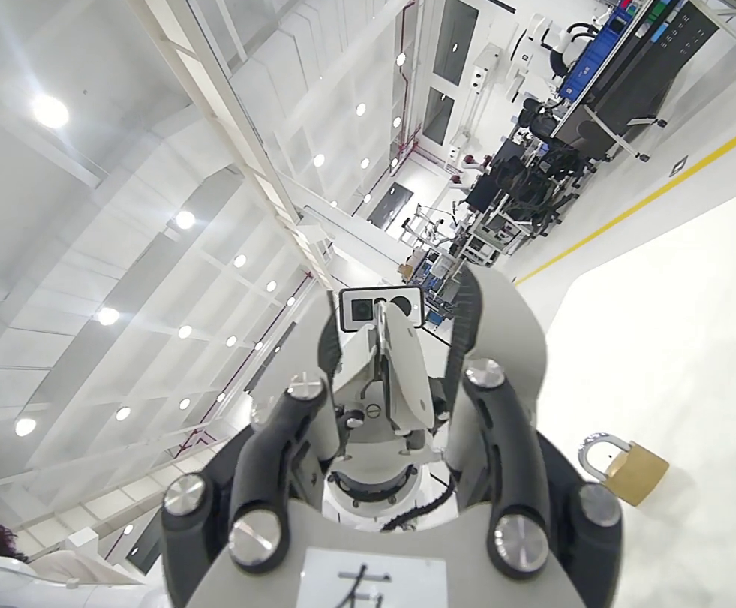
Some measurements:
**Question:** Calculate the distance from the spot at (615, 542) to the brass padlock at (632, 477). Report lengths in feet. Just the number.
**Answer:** 0.9

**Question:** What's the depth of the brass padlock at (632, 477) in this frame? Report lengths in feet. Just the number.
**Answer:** 0.9

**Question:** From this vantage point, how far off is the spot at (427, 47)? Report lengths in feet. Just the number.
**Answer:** 20.3

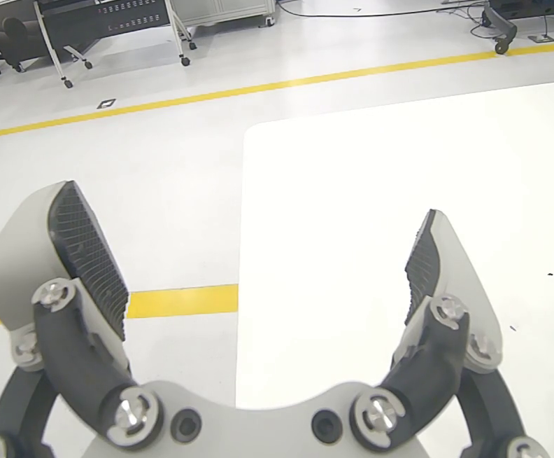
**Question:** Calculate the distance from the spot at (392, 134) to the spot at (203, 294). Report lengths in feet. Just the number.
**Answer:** 3.0

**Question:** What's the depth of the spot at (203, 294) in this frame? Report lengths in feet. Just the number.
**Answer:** 3.9

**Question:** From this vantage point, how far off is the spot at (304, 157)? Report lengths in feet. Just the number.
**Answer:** 1.4

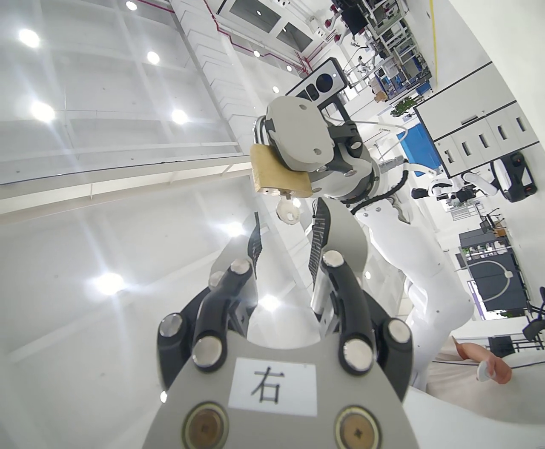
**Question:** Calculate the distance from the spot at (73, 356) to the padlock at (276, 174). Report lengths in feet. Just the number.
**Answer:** 9.3

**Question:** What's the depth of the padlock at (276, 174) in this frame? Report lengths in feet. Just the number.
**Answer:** 0.5

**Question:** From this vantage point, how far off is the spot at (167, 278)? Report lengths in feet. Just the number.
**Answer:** 8.0

